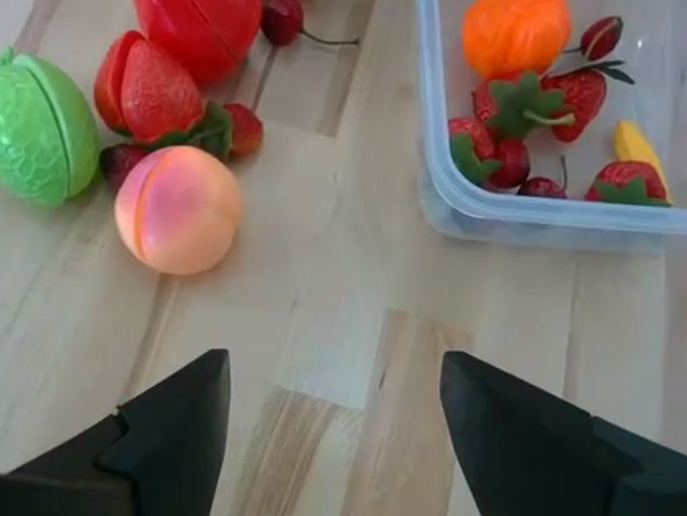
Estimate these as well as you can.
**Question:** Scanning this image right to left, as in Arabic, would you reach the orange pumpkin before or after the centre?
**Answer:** before

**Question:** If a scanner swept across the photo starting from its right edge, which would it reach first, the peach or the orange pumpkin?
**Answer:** the orange pumpkin

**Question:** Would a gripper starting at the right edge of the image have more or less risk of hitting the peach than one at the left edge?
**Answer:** less

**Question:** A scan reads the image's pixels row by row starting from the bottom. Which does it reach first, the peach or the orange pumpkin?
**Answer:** the peach

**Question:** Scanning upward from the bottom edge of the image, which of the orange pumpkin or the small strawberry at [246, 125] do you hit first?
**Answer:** the small strawberry

